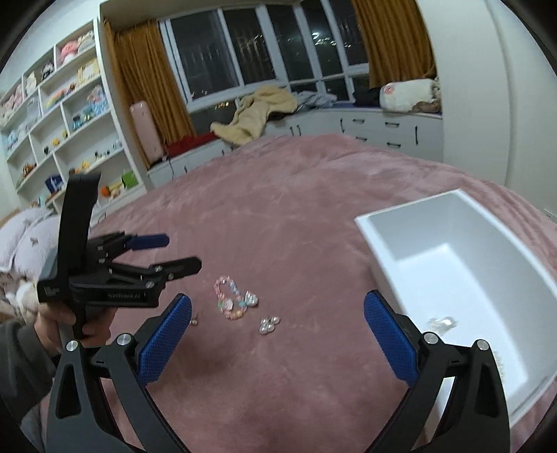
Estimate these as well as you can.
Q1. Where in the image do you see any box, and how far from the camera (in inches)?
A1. <459, 278>, 8.8 inches

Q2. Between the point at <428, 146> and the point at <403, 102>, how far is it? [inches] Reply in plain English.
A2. My estimate is 13.9 inches.

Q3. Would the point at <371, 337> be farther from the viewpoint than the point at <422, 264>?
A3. nope

